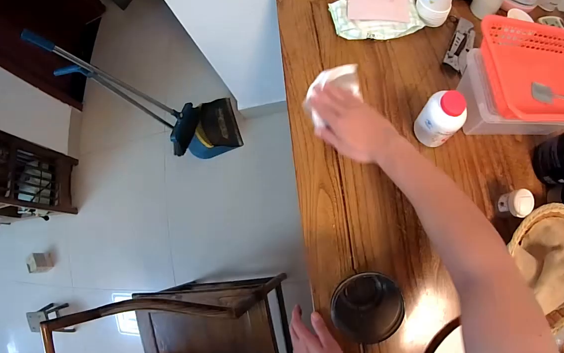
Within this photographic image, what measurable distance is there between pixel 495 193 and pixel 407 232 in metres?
0.190

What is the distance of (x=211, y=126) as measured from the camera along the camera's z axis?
141.4cm

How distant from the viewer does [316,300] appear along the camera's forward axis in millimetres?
489

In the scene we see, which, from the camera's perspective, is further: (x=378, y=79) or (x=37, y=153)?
(x=37, y=153)

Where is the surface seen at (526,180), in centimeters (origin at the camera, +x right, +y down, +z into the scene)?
(46.8, 0.6, 45.4)

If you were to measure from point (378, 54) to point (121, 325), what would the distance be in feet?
18.975

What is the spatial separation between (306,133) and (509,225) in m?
0.418

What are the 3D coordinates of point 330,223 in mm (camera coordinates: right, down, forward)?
(81, 79, 509)

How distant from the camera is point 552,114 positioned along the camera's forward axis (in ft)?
1.089

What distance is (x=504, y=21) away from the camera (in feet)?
1.110

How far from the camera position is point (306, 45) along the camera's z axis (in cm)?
57.9

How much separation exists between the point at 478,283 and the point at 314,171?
0.334 m

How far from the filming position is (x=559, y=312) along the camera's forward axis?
353 mm

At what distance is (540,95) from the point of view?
13.85 inches

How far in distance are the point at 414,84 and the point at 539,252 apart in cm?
41.0

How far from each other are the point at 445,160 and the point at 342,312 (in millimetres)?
325

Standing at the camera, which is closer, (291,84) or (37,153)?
(291,84)

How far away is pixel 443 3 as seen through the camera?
47.9cm

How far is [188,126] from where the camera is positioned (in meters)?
1.225

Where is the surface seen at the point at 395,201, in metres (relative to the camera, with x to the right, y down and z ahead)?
(0.192, 0.042, 0.497)
